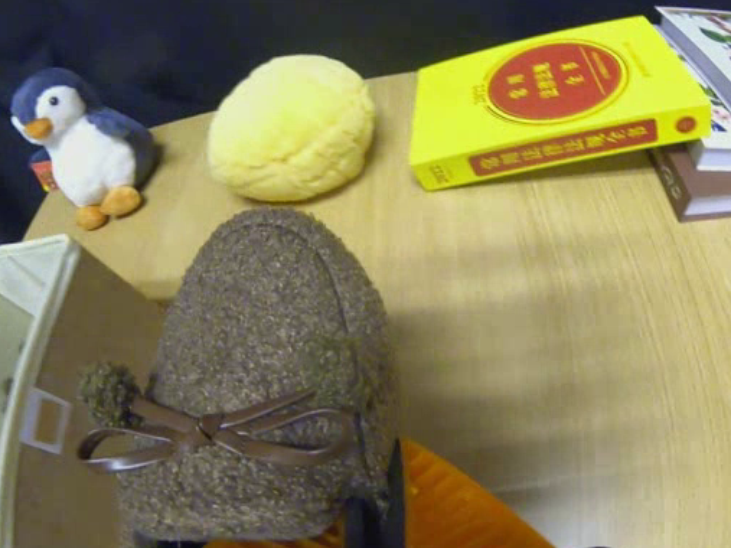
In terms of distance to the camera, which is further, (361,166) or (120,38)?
(120,38)

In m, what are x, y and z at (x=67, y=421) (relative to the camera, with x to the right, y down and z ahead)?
(-0.183, 0.106, 0.236)

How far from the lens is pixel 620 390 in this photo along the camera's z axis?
28.6 cm

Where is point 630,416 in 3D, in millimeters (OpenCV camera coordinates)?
(180, 114, 274)

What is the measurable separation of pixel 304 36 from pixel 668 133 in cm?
49.8

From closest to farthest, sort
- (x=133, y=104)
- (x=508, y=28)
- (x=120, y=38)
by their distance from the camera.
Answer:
(x=508, y=28), (x=120, y=38), (x=133, y=104)

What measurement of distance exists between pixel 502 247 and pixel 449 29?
384 millimetres

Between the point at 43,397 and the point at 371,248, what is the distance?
296 mm

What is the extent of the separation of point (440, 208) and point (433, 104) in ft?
0.43

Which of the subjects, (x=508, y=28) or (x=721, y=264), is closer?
(x=721, y=264)

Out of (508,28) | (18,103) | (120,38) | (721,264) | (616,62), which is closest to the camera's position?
(721,264)

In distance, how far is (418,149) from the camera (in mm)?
415

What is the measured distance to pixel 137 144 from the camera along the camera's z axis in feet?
1.75

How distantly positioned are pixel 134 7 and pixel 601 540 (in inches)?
35.34

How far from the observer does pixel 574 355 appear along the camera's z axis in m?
0.31

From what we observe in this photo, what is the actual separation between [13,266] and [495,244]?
0.40m

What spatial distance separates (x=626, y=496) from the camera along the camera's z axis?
247 millimetres

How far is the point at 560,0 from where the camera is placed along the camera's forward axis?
0.47 m

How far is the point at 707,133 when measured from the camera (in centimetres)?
30.1

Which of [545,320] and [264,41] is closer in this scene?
[545,320]

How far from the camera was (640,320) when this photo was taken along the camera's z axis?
0.31 metres

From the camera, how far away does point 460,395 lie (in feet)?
1.07

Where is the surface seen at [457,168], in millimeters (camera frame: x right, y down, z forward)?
(81, -106, 400)
